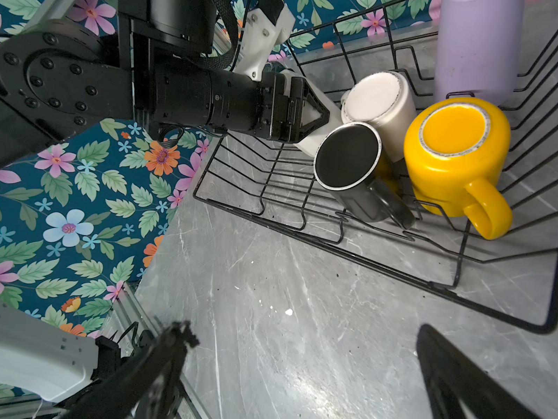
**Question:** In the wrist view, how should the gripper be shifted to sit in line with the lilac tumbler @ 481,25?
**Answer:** 17.1 cm to the right, 12.7 cm up

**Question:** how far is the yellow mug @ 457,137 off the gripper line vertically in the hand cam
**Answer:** 4.4 cm up

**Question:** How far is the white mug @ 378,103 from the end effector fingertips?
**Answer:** 25.7 cm

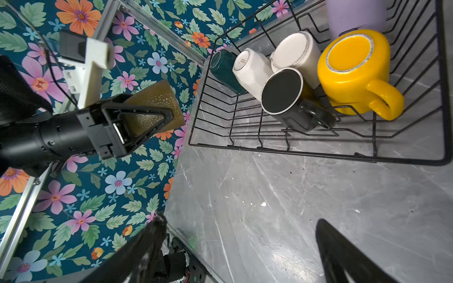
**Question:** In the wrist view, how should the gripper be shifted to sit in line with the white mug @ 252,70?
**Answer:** 3.6 cm to the right, 5.5 cm up

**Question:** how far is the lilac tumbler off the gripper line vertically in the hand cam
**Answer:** 13.7 cm up

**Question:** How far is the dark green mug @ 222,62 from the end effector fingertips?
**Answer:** 39.3 cm

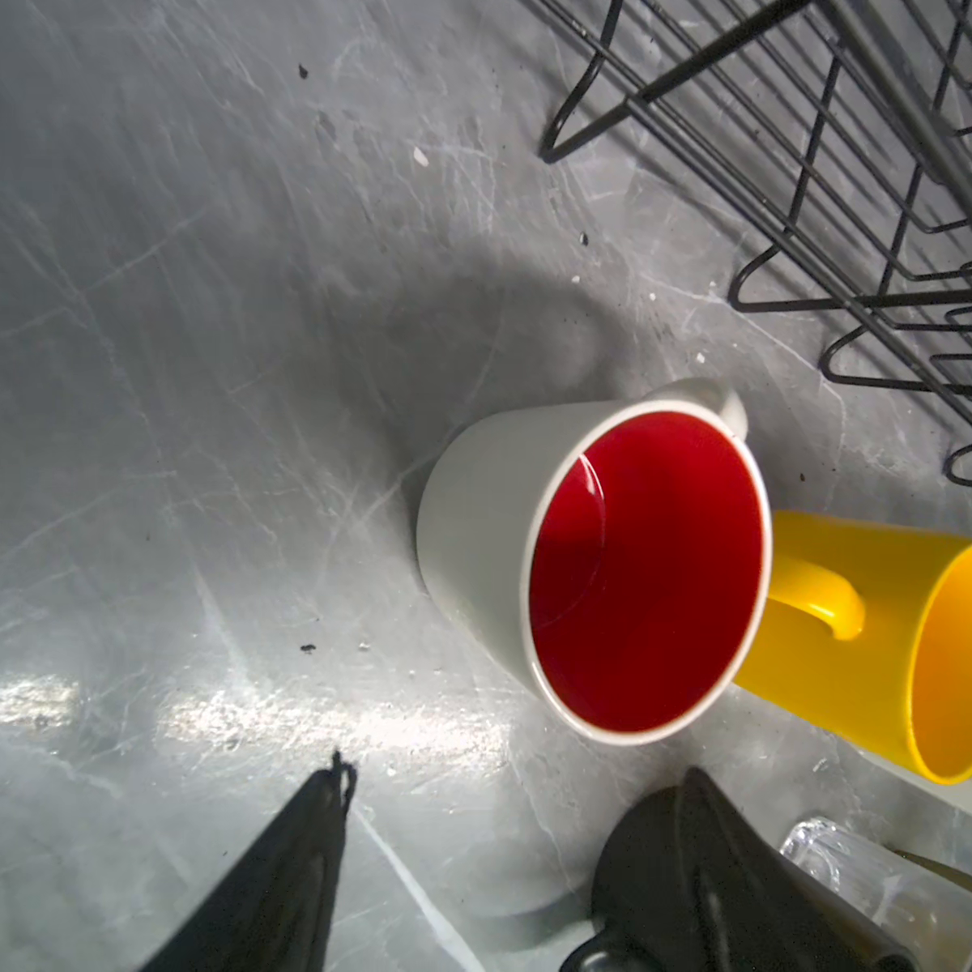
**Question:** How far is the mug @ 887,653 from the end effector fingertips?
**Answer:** 14.4 cm

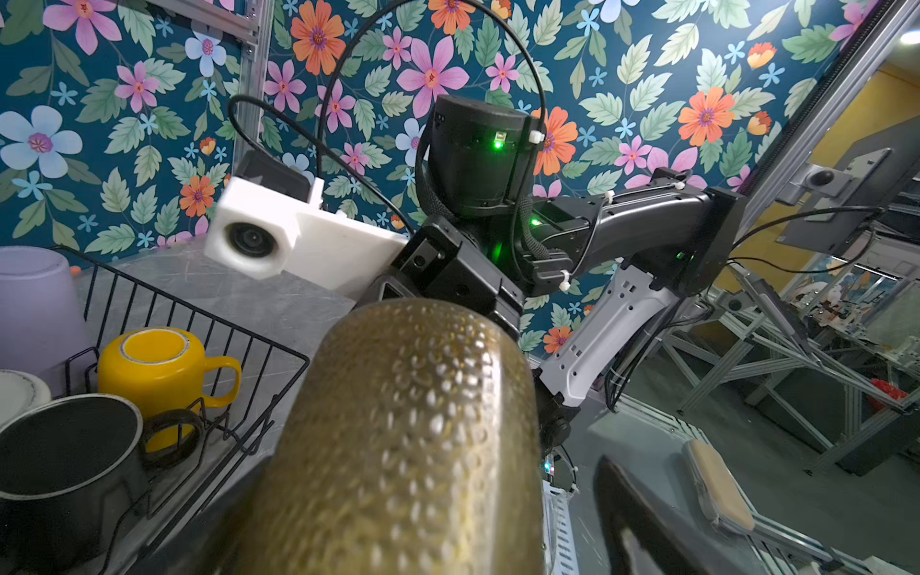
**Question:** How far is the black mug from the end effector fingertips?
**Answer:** 28.5 cm

